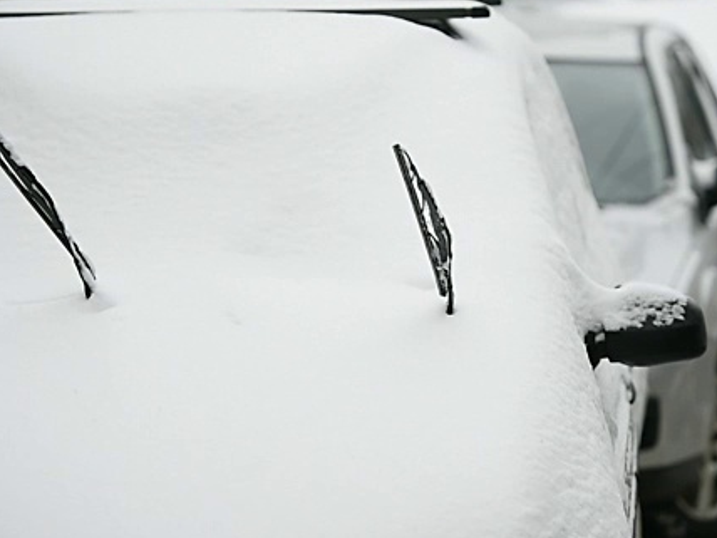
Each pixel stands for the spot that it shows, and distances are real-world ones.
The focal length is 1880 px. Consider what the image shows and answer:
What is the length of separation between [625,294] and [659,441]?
184 centimetres

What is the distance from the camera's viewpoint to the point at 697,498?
6021 mm

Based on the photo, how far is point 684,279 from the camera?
557 centimetres

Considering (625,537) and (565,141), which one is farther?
(565,141)

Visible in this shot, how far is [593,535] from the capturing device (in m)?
2.88

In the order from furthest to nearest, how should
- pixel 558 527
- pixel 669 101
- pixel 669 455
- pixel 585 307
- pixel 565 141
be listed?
pixel 669 101 > pixel 669 455 > pixel 565 141 > pixel 585 307 > pixel 558 527

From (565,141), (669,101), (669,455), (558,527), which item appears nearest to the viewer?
(558,527)

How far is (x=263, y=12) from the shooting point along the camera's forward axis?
13.3ft

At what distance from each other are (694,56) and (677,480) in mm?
2397

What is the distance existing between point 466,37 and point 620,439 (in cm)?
96

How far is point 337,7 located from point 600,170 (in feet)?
7.76

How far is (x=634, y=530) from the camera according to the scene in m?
3.78

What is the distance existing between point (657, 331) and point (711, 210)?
2.82 metres

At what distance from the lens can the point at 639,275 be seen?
544 cm

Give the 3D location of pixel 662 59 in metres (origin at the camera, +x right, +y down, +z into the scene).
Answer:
(1.10, -0.76, 6.80)

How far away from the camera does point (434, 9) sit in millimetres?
4049

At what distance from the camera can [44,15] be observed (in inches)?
162

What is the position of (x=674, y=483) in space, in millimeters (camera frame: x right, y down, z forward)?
(921, 626, 5476)

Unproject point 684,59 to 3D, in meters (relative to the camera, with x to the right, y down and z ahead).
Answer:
(1.24, -0.80, 7.16)

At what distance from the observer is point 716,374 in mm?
5967

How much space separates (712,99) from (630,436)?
143 inches

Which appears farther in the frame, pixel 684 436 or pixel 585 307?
pixel 684 436

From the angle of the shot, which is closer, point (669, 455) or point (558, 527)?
point (558, 527)
